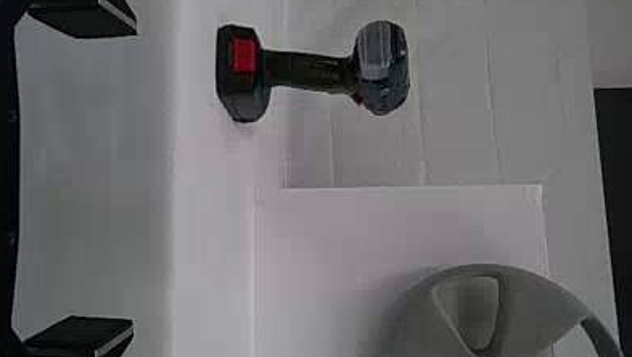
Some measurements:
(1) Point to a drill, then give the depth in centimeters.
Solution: (311, 71), 29.9 centimeters
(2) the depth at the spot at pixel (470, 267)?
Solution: 43.0 centimeters
